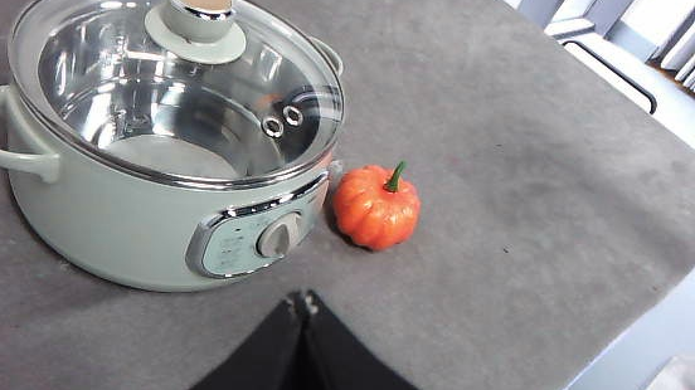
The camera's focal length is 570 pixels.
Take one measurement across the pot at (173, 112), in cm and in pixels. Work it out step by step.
Actual size ≈ 23.5 cm
Opposite edges: (8, 49), (317, 216)
Size in pixels = sqrt((317 - 8)^2 + (216 - 49)^2) = 351 px
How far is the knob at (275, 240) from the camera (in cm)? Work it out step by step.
Actual size ≈ 4.0 cm
Opposite edges: (260, 254), (302, 217)
Size in pixels = sqrt((302 - 260)^2 + (254 - 217)^2) = 56 px
Depth = focal length * actual size / size in pixels = 570 * 4.0 / 56 = 40.7 cm
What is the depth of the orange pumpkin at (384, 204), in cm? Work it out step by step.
Actual size ≈ 8.3 cm
Opposite edges: (336, 218), (418, 195)
Size in pixels = sqrt((418 - 336)^2 + (218 - 195)^2) = 85 px
Depth = focal length * actual size / size in pixels = 570 * 8.3 / 85 = 55.7 cm
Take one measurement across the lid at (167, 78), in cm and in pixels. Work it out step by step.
Actual size ≈ 23.6 cm
Opposite edges: (9, 50), (342, 110)
Size in pixels = sqrt((342 - 9)^2 + (110 - 50)^2) = 338 px
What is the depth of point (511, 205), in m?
0.65
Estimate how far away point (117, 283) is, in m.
0.42
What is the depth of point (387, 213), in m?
0.52
